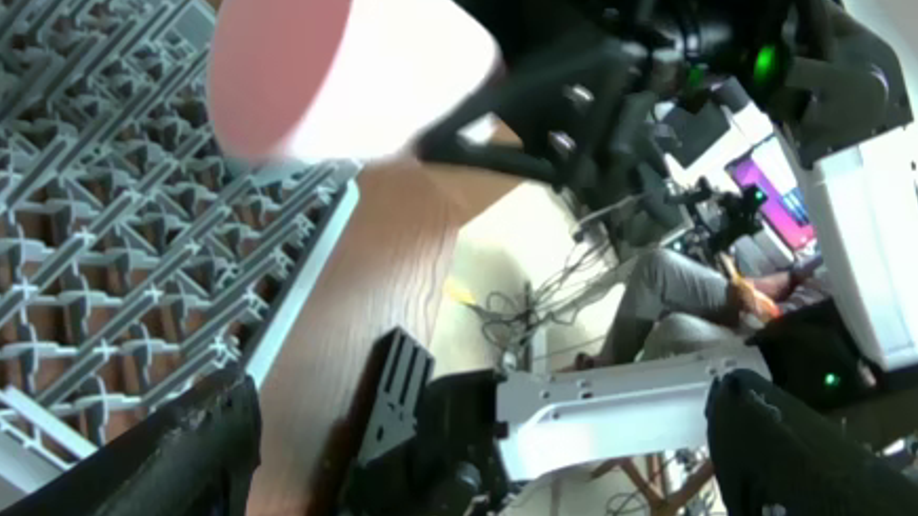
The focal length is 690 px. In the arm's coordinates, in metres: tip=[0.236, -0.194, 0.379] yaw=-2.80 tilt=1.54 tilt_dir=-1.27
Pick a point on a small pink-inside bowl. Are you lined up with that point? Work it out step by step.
Small pink-inside bowl: at (350, 55)
Going straight down, the gripper lands: below the image
Error right in the image ≈ -0.033 m
Error up in the image ≈ 0.108 m
Image right, in the arm's axes = (cos(yaw), sin(yaw)) = (cos(-2.80), sin(-2.80)) = (-0.942, -0.335)
Image up, in the arm's axes = (-sin(yaw), cos(yaw)) = (0.335, -0.942)
Move = error right × image right + error up × image up = -0.033 × (-0.942, -0.335) + 0.108 × (0.335, -0.942) = (0.067, -0.091) m
New position = tip + move = (0.236, -0.194) + (0.067, -0.091) = (0.303, -0.285) m
Length of the move = √(0.067² + (-0.091)²) = 0.113 m
Lined up (within 0.02 m)? 0.113 ≥ 0.02, so no
